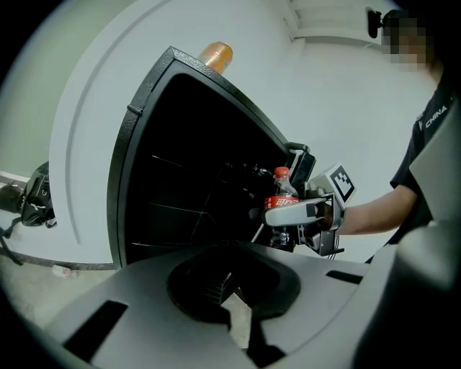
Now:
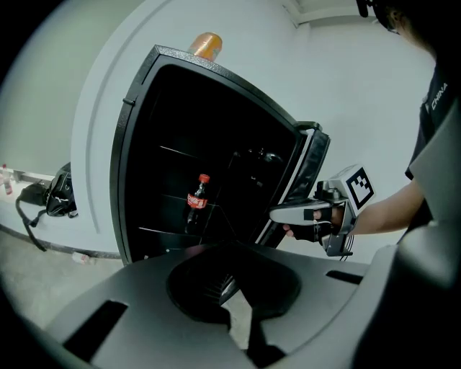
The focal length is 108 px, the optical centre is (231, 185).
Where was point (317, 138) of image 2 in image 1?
[304, 159]
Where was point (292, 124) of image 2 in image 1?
[283, 143]
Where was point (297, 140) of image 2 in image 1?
[288, 159]
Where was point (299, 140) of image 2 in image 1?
[289, 159]
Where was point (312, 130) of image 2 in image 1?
[300, 151]
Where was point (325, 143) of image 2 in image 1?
[311, 163]
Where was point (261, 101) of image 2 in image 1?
[264, 125]
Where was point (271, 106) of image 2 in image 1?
[270, 130]
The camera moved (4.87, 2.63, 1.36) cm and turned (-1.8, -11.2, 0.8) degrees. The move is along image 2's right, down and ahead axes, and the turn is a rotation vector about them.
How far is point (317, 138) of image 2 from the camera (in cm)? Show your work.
In image 1: (304, 159)
Lens distortion: too large to triangulate
Depth by eye ≈ 20.4 cm
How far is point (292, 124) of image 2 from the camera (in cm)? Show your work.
In image 1: (283, 143)
Lens distortion: too large to triangulate
Depth by eye ≈ 21.9 cm
